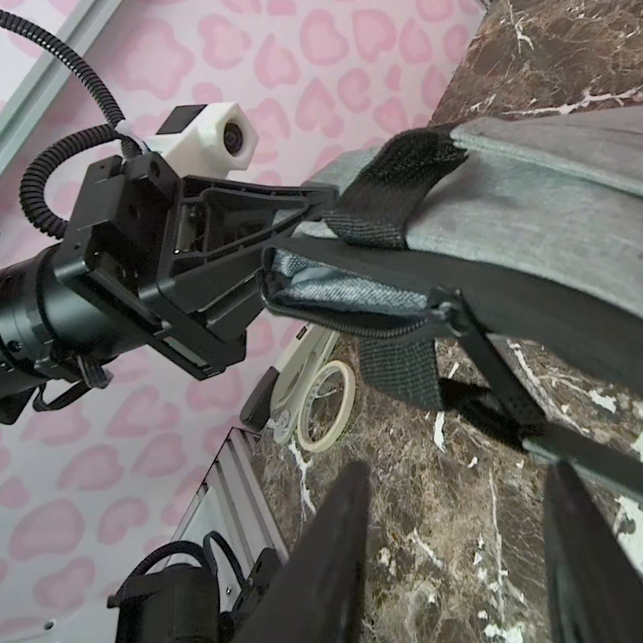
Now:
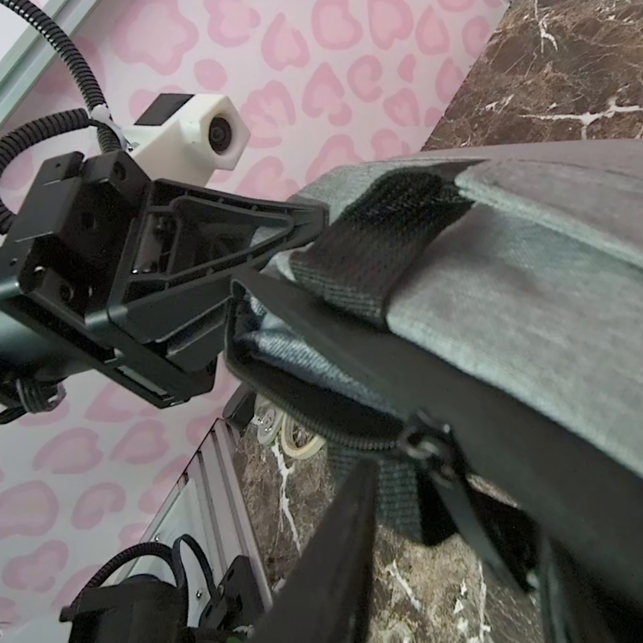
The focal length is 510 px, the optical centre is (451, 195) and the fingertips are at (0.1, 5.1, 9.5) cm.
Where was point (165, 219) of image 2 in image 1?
[197, 208]
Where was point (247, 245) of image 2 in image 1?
[269, 225]
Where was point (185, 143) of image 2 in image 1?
[203, 147]
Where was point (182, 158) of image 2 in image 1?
[202, 160]
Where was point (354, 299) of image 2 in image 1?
[379, 230]
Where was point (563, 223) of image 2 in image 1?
[533, 155]
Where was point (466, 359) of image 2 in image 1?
[468, 250]
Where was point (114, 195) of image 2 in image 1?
[152, 189]
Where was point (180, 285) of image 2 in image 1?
[217, 259]
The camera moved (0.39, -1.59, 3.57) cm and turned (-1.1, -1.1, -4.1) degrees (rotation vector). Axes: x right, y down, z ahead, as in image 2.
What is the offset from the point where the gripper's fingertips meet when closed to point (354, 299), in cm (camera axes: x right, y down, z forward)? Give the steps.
Same point in image 1: (379, 230)
Lens distortion: small
With the camera's turn undone = (379, 230) rotated by (1.1, 1.1, 4.1) degrees = (387, 215)
Disparity in y = 215 − 299 = -84 px
Pixels from centre = 215 − 195 = 20 px
Depth = (focal length × move down − pixels from centre × move ahead) ÷ disparity = (510 × (-1.59) − 20 × 3.57) ÷ (-84) = (-810.9 − 71.4) ÷ (-84) = -882.3 ÷ (-84) = 10.5 cm
Right of the camera = (x − centre x) × depth ÷ focal length = (354 − 451) × 10.5 ÷ 510 = -2.0 cm
Down from the camera = (y − centre y) × depth ÷ focal length = (299 − 195) × 10.5 ÷ 510 = 2.1 cm
Offset = (right, down, depth) − fingertips = (-2.0, 2.1, 10.5) − (0.1, 5.1, 9.5) = (-2.1, -3.0, 1.0) cm
If I closed now, would that point be between the fingertips? no
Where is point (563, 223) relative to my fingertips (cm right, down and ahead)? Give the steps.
Same point in image 1: (533, 155)
Lens distortion: small
With the camera's turn undone = (533, 155) rotated by (1.1, 1.1, 4.1) degrees = (546, 151)
Disparity in y = 151 − 223 = -72 px
Pixels from centre = 151 − 195 = -44 px
Depth = (focal length × move down − pixels from centre × move ahead) ÷ disparity = (510 × (-1.59) − (-44) × 3.57) ÷ (-72) = (-810.9 − (-157.08)) ÷ (-72) = -653.82 ÷ (-72) = 9.1 cm
Right of the camera = (x − centre x) × depth ÷ focal length = (563 − 451) × 9.1 ÷ 510 = 2.0 cm
Down from the camera = (y − centre y) × depth ÷ focal length = (223 − 195) × 9.1 ÷ 510 = 0.5 cm
Offset = (right, down, depth) − fingertips = (2.0, 0.5, 9.1) − (0.1, 5.1, 9.5) = (1.9, -4.6, -0.4) cm
If I closed now, would that point be between the fingertips? no
